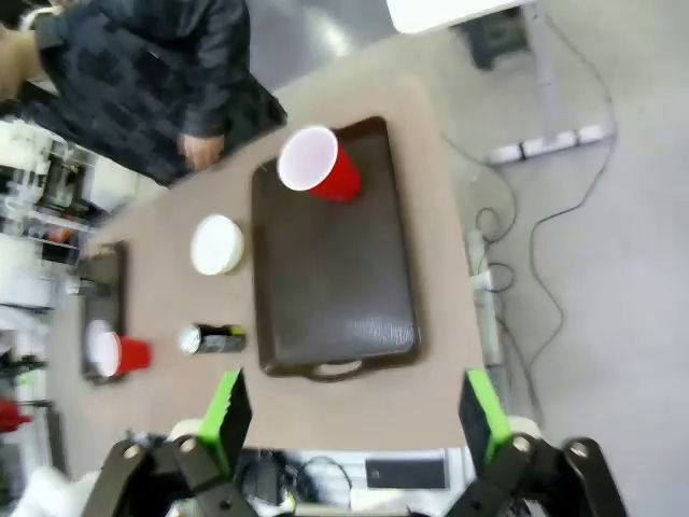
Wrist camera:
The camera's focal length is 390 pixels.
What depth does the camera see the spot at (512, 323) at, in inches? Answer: 50.4in
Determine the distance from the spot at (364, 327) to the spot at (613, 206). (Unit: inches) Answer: 44.6in
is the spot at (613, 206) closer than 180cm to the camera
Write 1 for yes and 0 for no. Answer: 1
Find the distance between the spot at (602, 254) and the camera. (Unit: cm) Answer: 115.3cm
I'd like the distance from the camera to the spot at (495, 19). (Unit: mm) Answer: 1276mm
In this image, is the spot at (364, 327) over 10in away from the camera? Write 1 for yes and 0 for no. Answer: 1
